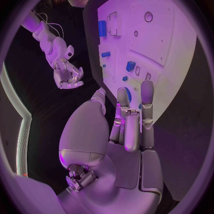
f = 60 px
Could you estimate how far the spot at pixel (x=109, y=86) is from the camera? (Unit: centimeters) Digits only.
38.0

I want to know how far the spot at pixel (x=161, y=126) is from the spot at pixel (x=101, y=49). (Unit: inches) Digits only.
14.1

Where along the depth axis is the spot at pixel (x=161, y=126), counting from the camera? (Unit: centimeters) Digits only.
14.4

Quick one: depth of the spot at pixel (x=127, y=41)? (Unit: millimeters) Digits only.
144

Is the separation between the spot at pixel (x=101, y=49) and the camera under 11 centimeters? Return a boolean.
false

